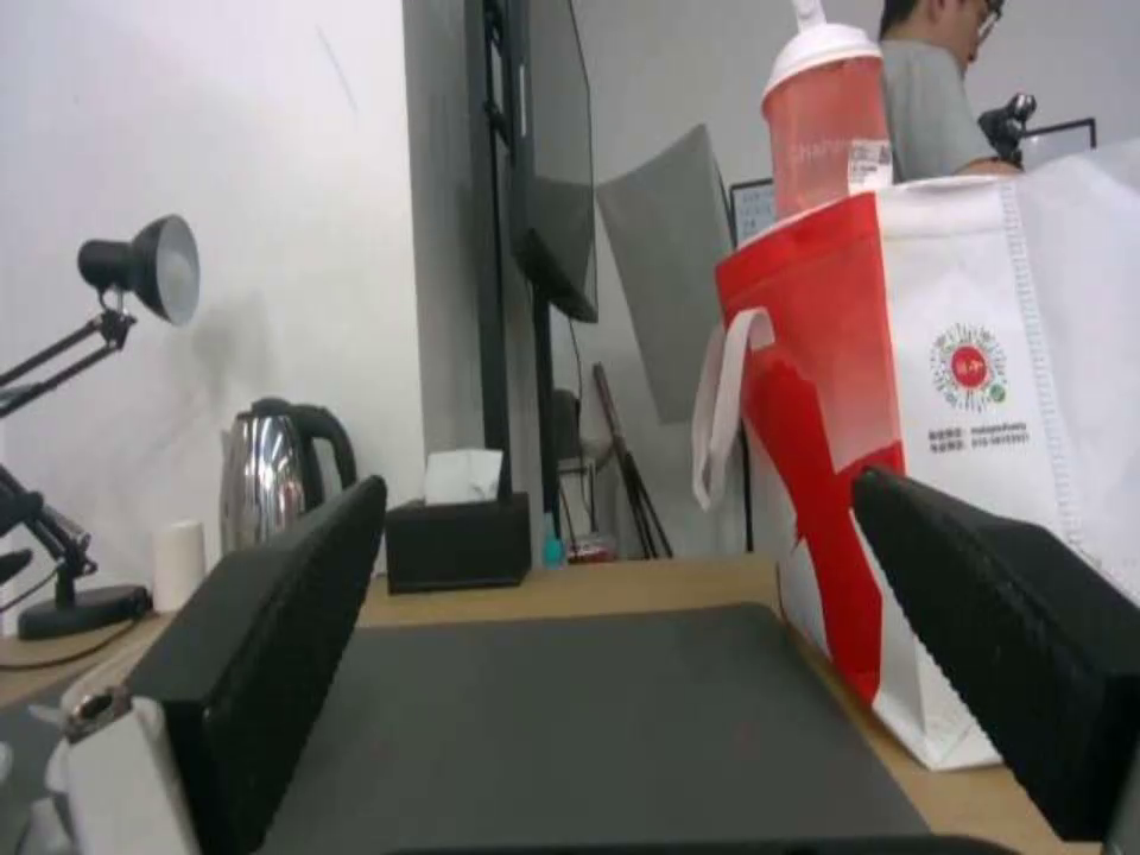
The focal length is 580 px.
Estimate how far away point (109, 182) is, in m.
1.038
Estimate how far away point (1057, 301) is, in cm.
37.2
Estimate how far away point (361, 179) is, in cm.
96.9
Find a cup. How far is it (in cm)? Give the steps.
Pixel: (829, 119)
Opposite edges: (761, 112), (883, 101)
Apparent size = sqrt((883 - 761)^2 + (112 - 101)^2) = 122 px
Physical size: about 8.7 cm
Depth = focal length * physical size / apparent size = 580 * 8.7 / 122 = 41.4 cm
